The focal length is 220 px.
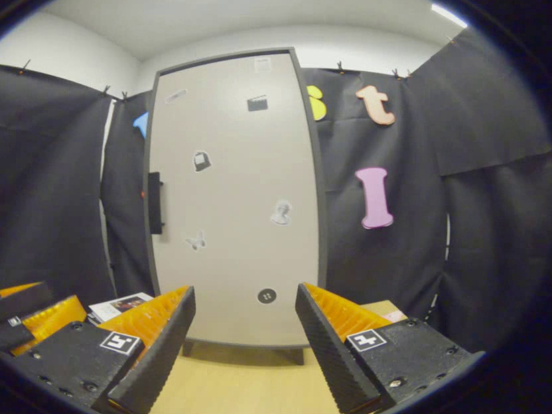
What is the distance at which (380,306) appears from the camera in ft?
2.22

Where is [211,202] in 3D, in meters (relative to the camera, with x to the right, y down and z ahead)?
(-0.106, -0.009, 0.338)

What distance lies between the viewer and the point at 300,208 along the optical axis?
332 millimetres

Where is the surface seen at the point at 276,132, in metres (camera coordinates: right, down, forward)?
(0.004, -0.139, 0.332)

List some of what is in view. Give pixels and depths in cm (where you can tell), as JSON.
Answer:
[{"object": "tall beige cabinet", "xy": [231, 200], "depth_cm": 33.7}, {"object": "wooden table", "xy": [239, 386]}]

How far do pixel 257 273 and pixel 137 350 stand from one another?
29.0 cm

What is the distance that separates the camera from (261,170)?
33.4 centimetres

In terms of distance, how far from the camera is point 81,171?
2.209 ft

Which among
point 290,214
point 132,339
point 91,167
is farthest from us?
point 91,167

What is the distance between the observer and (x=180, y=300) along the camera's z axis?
0.386 feet

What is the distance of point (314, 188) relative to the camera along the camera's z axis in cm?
33.1

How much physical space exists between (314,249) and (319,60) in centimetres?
137.0

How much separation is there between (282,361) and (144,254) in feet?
2.75

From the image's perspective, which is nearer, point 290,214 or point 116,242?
point 290,214

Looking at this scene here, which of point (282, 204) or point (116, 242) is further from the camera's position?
point (116, 242)

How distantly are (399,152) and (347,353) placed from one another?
1.03m

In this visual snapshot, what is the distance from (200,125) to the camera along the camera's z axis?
338mm

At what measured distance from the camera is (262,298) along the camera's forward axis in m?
0.34
